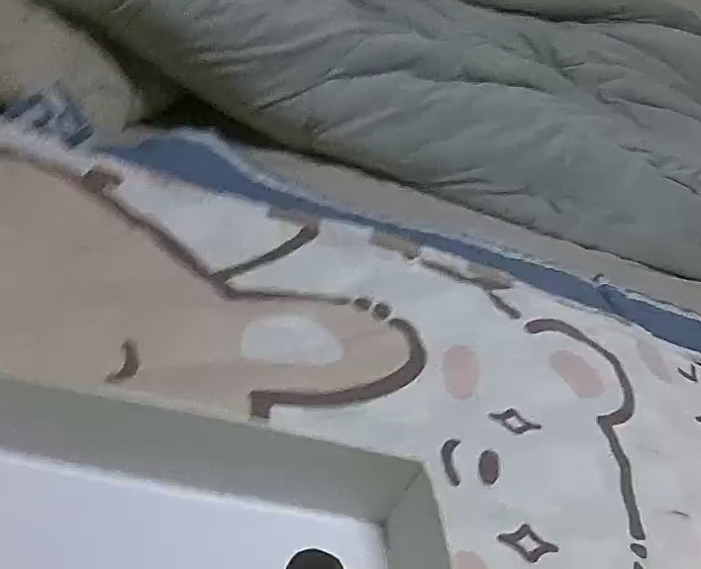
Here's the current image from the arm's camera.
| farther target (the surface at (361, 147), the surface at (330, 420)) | surface at (361, 147) |
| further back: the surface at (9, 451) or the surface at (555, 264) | surface at (555, 264) |
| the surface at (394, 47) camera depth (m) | 0.731 |
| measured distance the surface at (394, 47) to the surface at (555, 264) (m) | 0.271 |
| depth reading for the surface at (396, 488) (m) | 0.358 |
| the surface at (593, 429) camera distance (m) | 0.494 |
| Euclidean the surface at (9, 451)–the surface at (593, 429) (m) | 0.378 |
